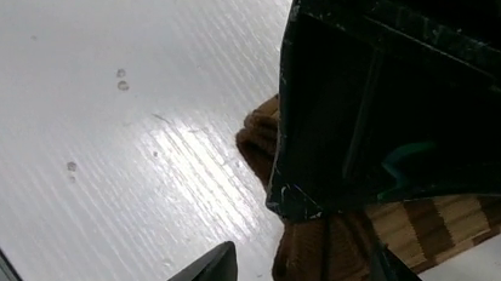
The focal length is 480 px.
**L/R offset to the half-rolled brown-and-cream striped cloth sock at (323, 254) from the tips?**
7mm right

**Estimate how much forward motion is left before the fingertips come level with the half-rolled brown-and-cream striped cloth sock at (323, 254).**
Approx. 10mm

